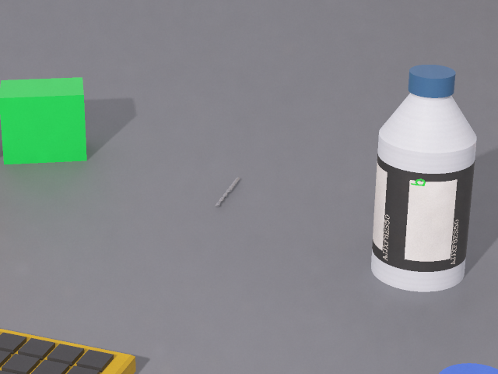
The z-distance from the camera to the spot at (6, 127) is 39.3 inches.
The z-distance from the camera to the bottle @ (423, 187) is 30.9 inches.
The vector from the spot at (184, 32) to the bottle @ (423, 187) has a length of 25.4 inches.
